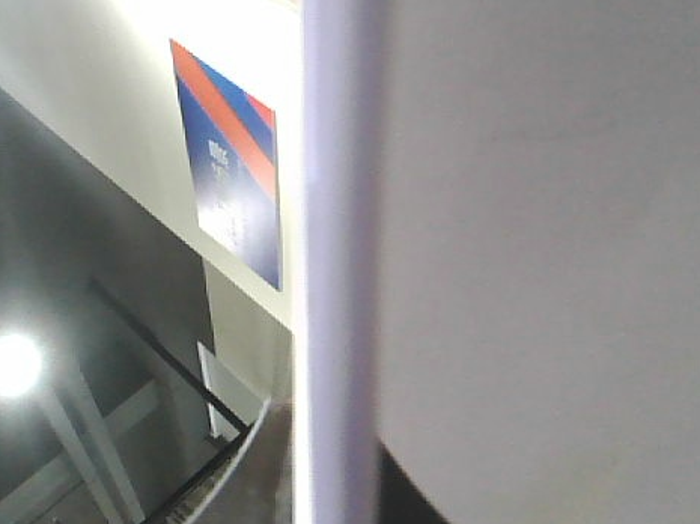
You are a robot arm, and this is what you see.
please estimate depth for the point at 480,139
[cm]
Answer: 21.1 cm, roughly.
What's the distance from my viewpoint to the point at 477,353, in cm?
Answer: That's 24.0 cm.
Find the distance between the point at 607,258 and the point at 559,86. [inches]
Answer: My estimate is 2.2 in.
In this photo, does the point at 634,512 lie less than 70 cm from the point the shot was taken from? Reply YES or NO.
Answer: YES
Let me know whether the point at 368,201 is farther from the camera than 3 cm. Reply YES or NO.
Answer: YES
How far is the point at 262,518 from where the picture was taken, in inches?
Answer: About 3.1 in from the camera.
